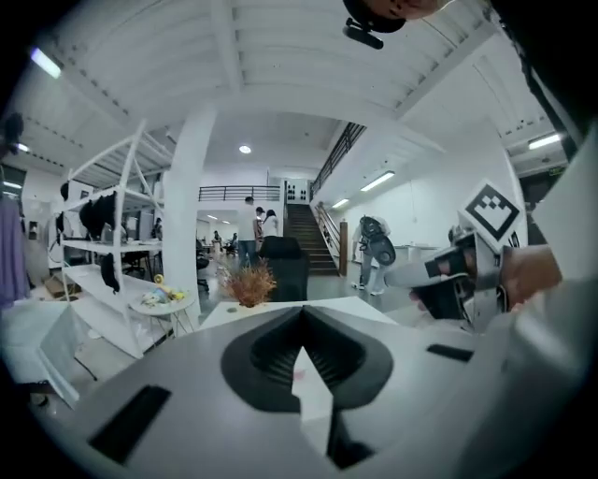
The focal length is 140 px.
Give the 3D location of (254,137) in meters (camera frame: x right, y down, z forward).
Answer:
(-1.769, -3.911, 4.665)

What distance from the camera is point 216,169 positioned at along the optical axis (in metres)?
5.608

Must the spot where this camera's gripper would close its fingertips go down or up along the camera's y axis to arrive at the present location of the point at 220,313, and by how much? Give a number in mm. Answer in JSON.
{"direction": "down", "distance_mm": 290}

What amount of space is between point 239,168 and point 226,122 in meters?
2.369

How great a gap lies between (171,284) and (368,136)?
10.471 ft

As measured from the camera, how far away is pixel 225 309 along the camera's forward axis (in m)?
0.595

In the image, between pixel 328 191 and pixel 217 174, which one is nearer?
pixel 328 191

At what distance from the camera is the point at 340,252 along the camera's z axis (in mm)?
3128

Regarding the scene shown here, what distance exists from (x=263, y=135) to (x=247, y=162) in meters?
1.759

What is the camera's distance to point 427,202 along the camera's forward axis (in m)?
2.093

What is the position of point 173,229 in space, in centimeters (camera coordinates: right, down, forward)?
(-108.5, -7.5, 96.6)

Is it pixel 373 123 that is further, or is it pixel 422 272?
pixel 373 123

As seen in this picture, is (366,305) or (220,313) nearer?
(220,313)

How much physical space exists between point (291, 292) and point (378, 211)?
11.418 feet

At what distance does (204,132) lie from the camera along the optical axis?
42.84 inches

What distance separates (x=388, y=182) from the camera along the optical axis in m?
3.091

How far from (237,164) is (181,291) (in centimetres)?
672.0

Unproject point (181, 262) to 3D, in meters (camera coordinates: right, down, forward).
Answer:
(-1.029, 0.209, 1.006)

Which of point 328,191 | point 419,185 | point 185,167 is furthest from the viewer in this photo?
point 328,191

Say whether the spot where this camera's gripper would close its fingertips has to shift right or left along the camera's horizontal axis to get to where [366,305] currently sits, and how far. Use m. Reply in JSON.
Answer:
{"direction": "right", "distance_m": 0.359}

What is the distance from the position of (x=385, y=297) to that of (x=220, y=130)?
6.737 m

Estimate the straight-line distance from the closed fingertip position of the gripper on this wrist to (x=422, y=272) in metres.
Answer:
0.130

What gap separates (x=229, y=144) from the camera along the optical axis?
4.781m

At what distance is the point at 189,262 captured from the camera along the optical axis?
3.568 ft

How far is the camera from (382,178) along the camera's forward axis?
256.4 cm

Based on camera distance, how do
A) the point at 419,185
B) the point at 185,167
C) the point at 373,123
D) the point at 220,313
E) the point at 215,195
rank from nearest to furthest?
1. the point at 220,313
2. the point at 185,167
3. the point at 373,123
4. the point at 419,185
5. the point at 215,195

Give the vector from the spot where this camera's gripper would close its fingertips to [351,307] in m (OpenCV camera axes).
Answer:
(0.269, 0.317, 0.578)
